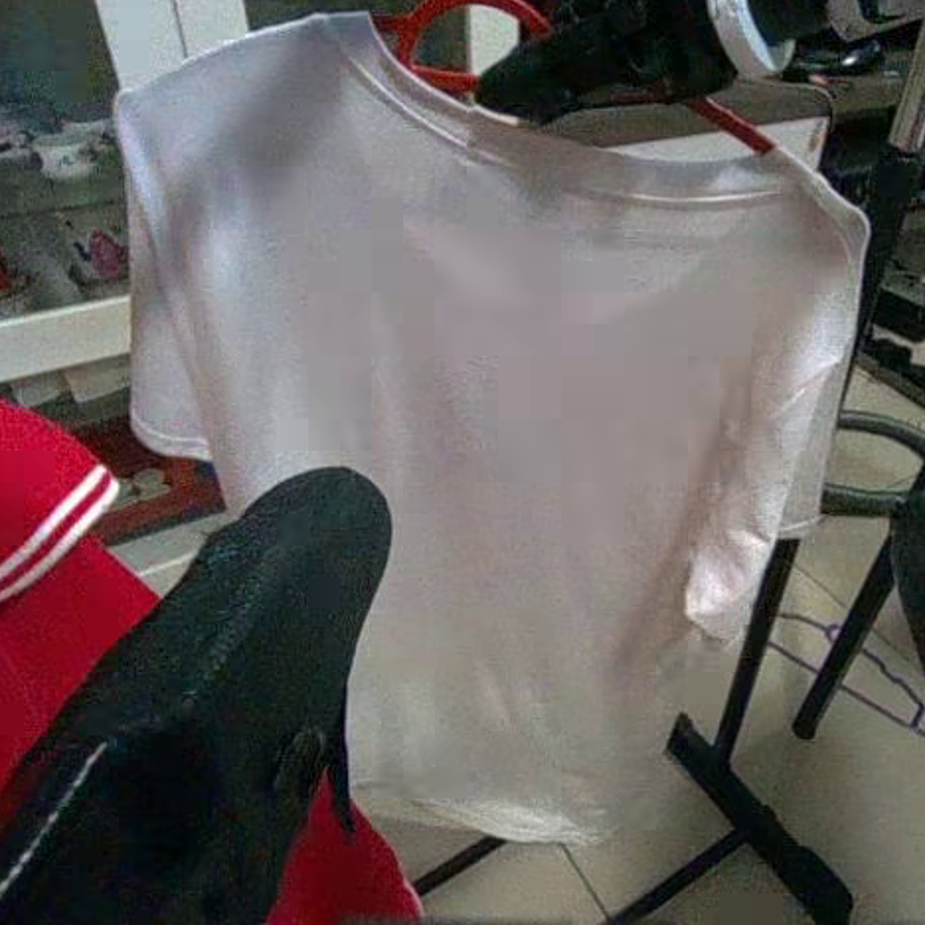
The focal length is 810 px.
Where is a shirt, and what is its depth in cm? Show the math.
Location: (503, 372)
Edge pixels: (133, 334), (774, 544)
Size in pixels = sqrt((774 - 133)**2 + (544 - 334)**2) = 675 px
Real size ~ 36.2 cm
Depth = focal length * real size / size in pixels = 810 * 36.2 / 675 = 43.4 cm
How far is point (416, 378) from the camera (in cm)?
43.5
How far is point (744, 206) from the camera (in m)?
0.368
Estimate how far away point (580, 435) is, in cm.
44.9
